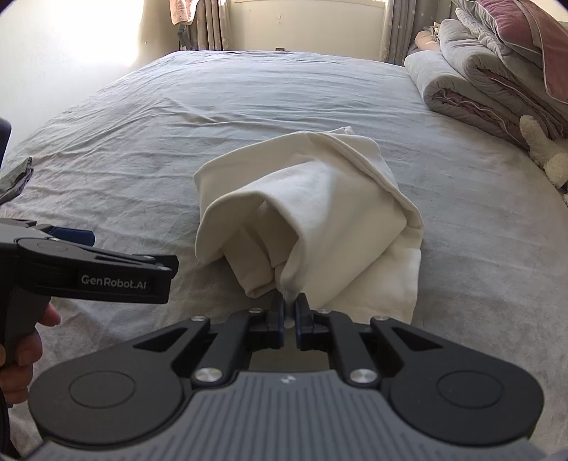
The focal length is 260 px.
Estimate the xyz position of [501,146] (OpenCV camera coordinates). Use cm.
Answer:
(55.1, -23.0, 47.9)

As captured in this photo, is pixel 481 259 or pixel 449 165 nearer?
pixel 481 259

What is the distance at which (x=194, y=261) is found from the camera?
0.817 feet

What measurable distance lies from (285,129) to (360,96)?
0.32 meters

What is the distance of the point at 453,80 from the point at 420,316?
2.182ft

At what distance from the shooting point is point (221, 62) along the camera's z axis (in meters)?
1.01

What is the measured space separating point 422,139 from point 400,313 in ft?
1.40

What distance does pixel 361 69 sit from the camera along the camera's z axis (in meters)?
0.92

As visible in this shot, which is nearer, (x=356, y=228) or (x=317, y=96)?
(x=356, y=228)

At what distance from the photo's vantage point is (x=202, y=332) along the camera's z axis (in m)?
0.08

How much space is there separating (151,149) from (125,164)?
0.187 feet

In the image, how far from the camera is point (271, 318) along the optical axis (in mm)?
97

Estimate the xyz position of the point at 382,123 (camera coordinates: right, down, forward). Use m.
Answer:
(0.200, -0.233, 0.488)

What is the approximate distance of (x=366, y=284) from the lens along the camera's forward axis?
174 mm

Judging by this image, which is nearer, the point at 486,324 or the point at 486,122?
the point at 486,324

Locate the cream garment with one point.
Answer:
(319, 212)

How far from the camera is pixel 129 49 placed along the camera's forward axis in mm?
1488

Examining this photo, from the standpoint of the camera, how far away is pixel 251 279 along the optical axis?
19.3 centimetres
